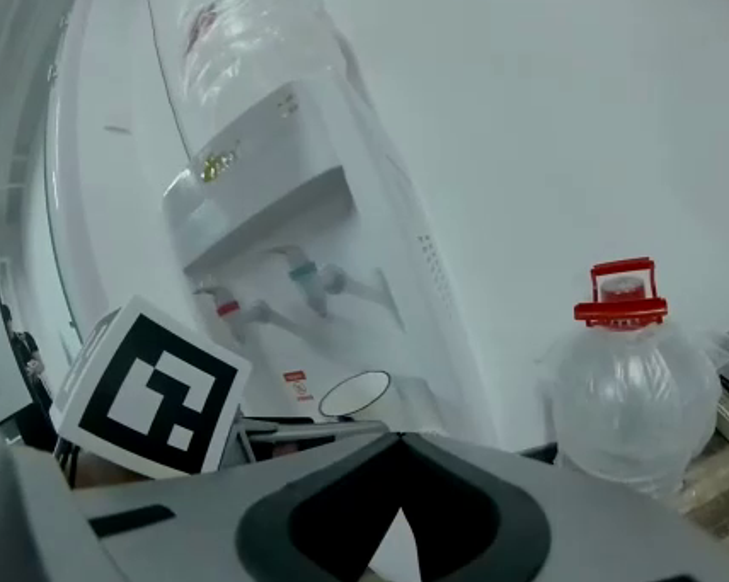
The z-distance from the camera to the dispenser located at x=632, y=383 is 204 millimetres.
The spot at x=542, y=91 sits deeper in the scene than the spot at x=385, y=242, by 108 millimetres.
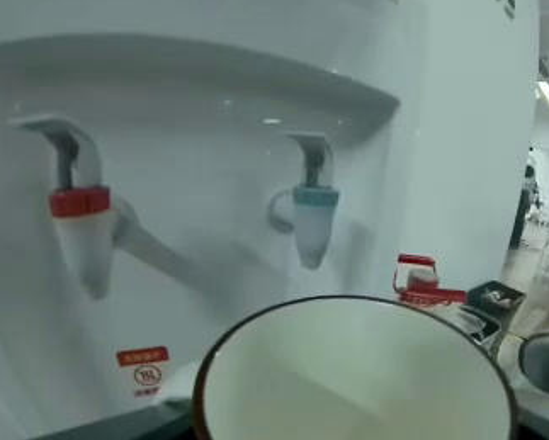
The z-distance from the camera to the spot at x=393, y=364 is 80 millimetres.
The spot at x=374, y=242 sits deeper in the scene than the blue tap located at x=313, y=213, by 53 millimetres.
